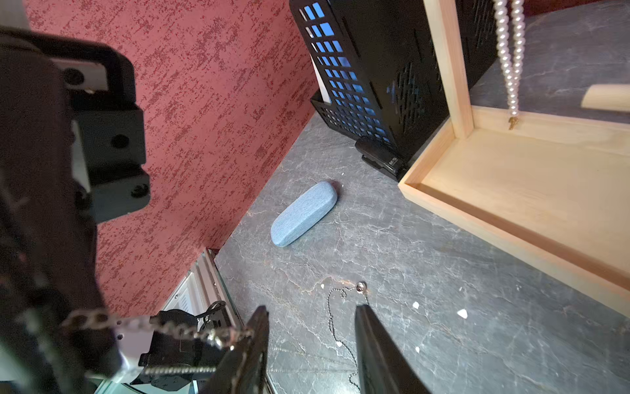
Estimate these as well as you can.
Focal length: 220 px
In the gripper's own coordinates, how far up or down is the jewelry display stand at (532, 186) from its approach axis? The up/down offset of the jewelry display stand at (532, 186) from the tool axis, in the gripper's frame, is 0.023 m down.
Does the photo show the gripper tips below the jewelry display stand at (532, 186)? Yes.
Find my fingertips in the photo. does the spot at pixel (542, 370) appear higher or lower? In the photo, the spot at pixel (542, 370) appears lower than the fingertips.
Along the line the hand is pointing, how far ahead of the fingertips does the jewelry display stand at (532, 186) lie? The gripper's remaining advance to be level with the jewelry display stand is 0.176 m.
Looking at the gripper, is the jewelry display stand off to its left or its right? In the photo, the jewelry display stand is found to the right of the gripper.
